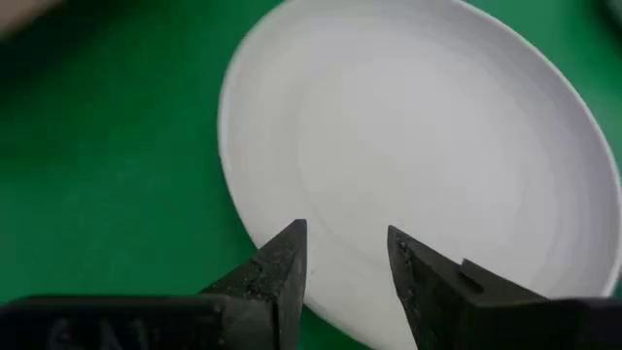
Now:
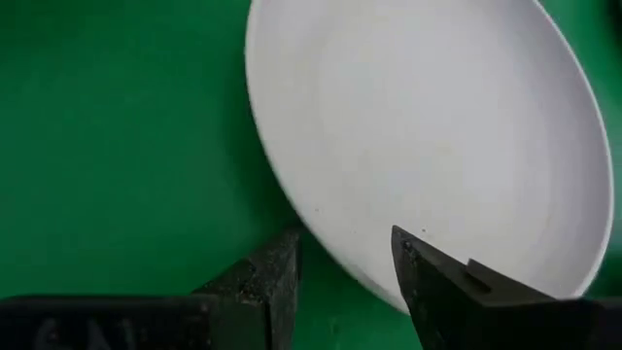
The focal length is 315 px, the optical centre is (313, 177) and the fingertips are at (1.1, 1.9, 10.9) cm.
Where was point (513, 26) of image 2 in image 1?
[490, 52]
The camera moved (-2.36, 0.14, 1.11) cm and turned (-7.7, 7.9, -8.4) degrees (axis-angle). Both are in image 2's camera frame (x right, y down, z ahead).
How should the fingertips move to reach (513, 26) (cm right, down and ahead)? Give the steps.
Match in image 1: (490, 52)
Lens distortion: small
Without the rotation = (490, 52) rotated by (7.7, -7.9, 8.4) degrees = (464, 36)
Disparity in x = 464 − 513 = -49 px
Pixels from centre = 464 − 313 = 151 px
Depth = (focal length × move right − pixels from centre × move ahead) / disparity = (315 × (-2.36) − 151 × 1.11) / (-49) = (-743.4 − 167.61) / (-49) = -911.01 / (-49) = 18.6 cm
Right of the camera ≈ 12.0 cm
Down from the camera ≈ -9.0 cm
Offset = (right, down, depth) − fingertips = (12.0, -9.0, 18.6) − (1.1, 1.9, 10.9) = (10.9, -10.9, 7.7) cm
If I closed now, would that point be between the fingertips? no
